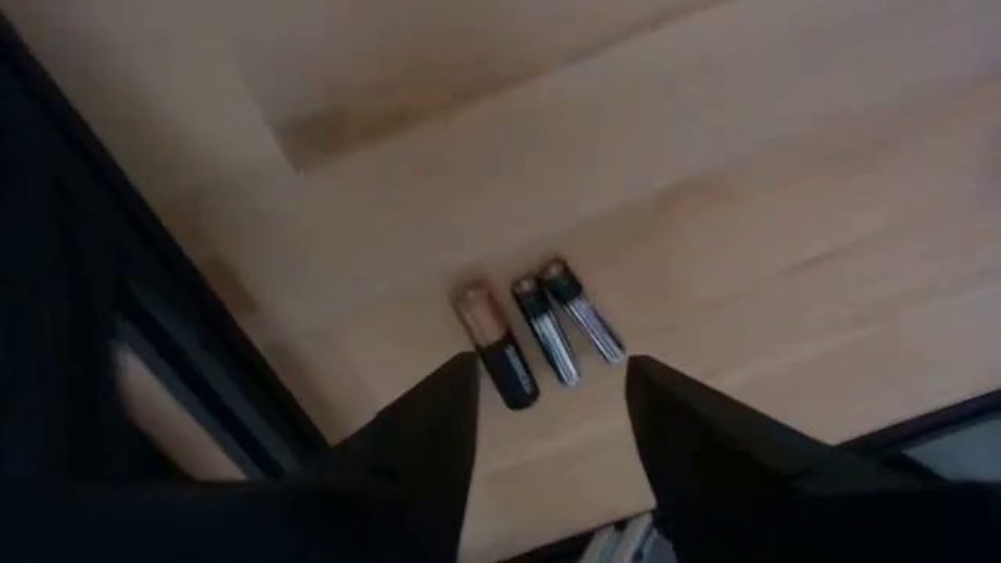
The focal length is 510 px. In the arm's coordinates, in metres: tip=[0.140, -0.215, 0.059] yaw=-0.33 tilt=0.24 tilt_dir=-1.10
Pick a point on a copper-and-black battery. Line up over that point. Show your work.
Copper-and-black battery: at (477, 307)
Spot straight below the gripper: (500, 248)
Offset right in the image ≈ -0.009 m
Offset up in the image ≈ -0.018 m
Image right, in the arm's axes = (cos(yaw), sin(yaw)) = (cos(-0.33), sin(-0.33)) = (0.946, -0.324)
Image up, in the arm's axes = (-sin(yaw), cos(yaw)) = (0.324, 0.946)
Move = offset right × image right + offset up × image up = -0.009 × (0.946, -0.324) + (-0.018) × (0.324, 0.946) = (-0.014, -0.014) m
New position = tip + move = (0.140, -0.215) + (-0.014, -0.014) = (0.126, -0.229) m
Length of the move = √((-0.014)² + (-0.014)²) = 0.01980 m
Lined up to begin with (within 0.02 m)? 0.01980 < 0.02, so yes
